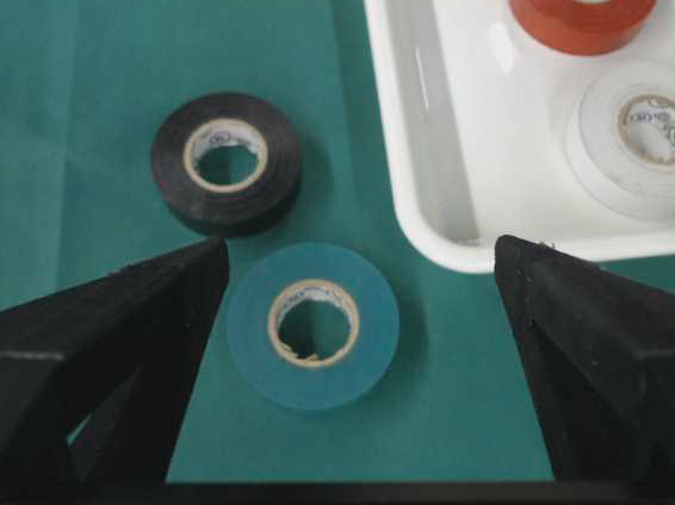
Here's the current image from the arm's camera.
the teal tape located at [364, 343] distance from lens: 31.5 cm
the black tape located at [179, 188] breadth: 6.5 cm
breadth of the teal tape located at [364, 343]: 7.0 cm
